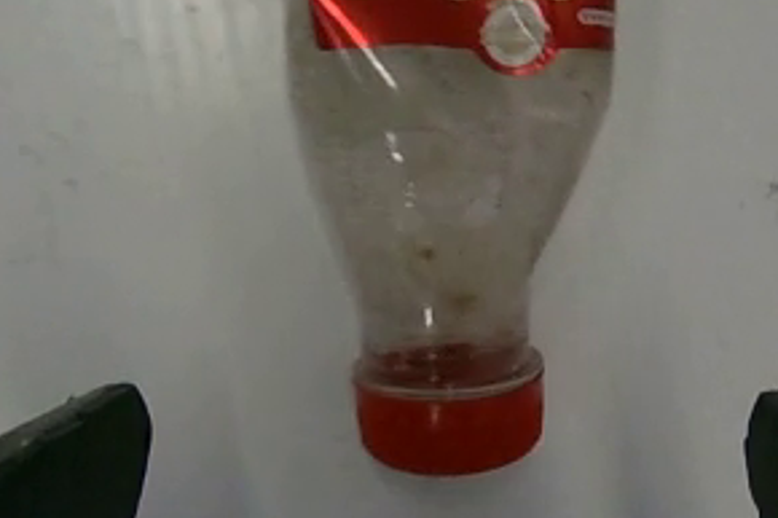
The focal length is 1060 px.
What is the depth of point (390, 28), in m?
0.184
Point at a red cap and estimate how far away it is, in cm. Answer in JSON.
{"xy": [419, 433], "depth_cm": 20.5}
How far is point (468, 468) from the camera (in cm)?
20.8
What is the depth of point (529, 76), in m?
0.192
